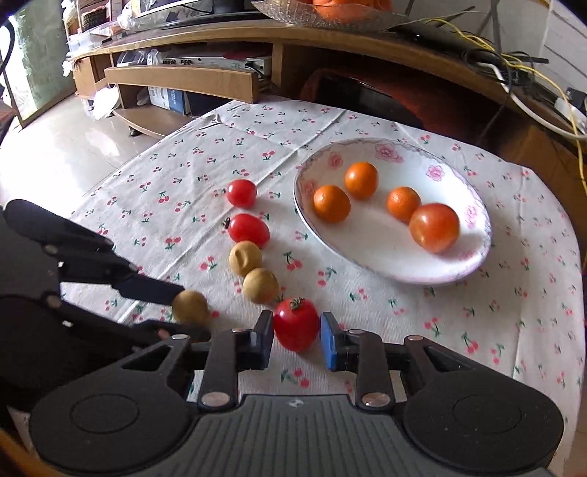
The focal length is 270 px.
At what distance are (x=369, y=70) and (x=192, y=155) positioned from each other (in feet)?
1.135

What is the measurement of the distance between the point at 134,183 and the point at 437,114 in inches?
17.84

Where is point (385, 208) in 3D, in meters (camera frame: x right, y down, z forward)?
(0.085, -0.043, 0.246)

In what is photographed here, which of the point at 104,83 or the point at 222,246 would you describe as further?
the point at 104,83

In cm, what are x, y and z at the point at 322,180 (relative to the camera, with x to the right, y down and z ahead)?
(2.5, -7.1, 25.4)

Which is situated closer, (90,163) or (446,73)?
(446,73)

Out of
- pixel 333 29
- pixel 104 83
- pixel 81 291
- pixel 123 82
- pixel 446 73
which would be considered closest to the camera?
pixel 81 291

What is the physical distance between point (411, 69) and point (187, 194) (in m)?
0.458

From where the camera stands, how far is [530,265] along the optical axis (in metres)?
0.212

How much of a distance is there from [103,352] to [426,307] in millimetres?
210

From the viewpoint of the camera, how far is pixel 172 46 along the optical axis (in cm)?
47.2

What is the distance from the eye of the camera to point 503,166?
0.277 meters

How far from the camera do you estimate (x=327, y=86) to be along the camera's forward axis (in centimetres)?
41.3

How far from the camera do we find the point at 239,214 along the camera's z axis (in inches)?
8.55

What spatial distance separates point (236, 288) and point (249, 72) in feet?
1.168

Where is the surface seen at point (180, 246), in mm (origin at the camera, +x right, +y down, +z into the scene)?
(-102, -7, 226)

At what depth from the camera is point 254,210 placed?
253mm

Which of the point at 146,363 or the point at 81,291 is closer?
the point at 146,363

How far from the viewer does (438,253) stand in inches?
8.37

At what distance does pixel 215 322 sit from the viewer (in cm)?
18.7

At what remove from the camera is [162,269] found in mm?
212

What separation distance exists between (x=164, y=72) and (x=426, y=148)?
1.823 ft

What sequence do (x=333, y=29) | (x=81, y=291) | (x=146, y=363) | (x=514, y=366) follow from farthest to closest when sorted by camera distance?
(x=333, y=29), (x=81, y=291), (x=514, y=366), (x=146, y=363)
